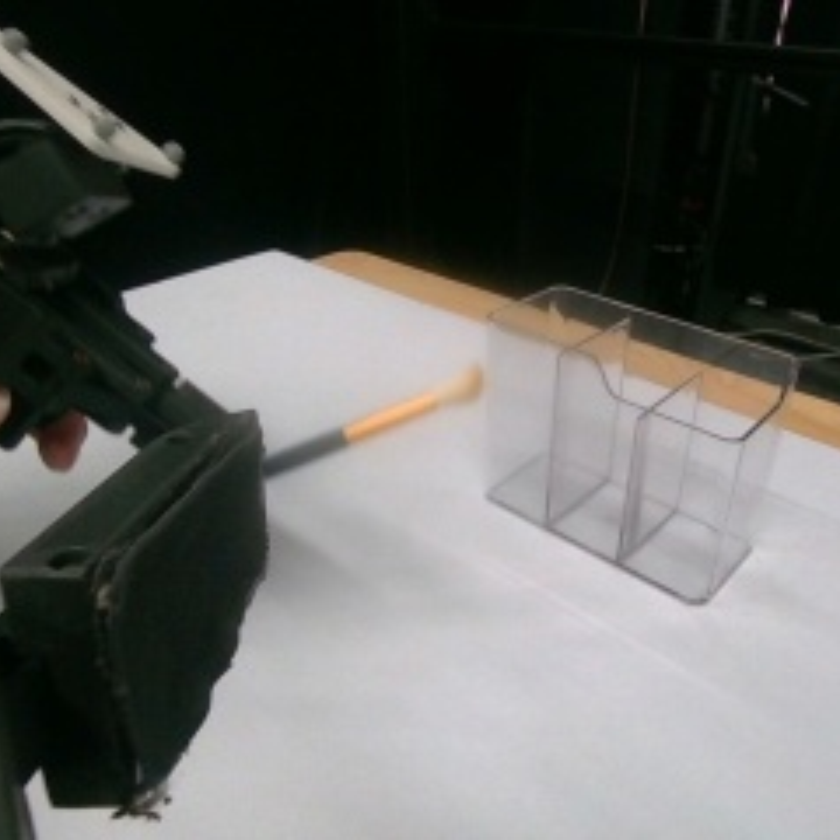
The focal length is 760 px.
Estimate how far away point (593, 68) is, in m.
1.453
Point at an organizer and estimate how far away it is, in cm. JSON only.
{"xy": [624, 467], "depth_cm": 32.9}
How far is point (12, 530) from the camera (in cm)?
36.4
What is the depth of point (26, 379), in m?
0.233
